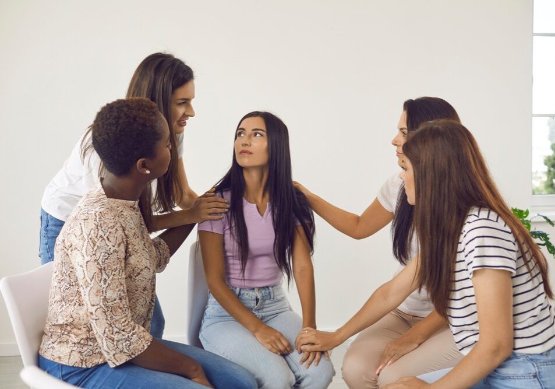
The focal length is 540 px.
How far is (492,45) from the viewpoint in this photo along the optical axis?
3.47 meters

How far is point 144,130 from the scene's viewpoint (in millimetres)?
1311

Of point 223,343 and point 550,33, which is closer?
point 223,343

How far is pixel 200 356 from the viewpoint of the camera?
1512mm

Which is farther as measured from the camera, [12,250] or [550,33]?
[550,33]

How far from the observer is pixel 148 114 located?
1.32 meters

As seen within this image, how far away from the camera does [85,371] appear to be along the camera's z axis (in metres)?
1.24

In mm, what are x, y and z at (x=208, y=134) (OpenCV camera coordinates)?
(-422, -365, 3297)

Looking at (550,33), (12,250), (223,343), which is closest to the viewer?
(223,343)

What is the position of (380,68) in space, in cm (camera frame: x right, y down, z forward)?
(65, -79, 339)

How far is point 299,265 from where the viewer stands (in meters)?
1.93

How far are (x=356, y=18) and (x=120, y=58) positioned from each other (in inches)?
57.3

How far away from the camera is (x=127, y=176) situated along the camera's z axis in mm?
1354

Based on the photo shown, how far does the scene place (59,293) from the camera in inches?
48.9

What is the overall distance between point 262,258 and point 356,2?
81.7 inches

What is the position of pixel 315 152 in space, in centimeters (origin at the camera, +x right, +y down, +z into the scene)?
(24, -26, 337)

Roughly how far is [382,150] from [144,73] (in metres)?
1.97

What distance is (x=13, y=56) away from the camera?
122 inches

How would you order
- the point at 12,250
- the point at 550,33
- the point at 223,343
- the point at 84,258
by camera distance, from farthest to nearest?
the point at 550,33 > the point at 12,250 > the point at 223,343 > the point at 84,258

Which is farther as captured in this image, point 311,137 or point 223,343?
point 311,137

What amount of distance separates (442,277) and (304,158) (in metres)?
2.10

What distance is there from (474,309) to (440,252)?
0.53 feet

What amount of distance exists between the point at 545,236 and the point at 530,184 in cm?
101
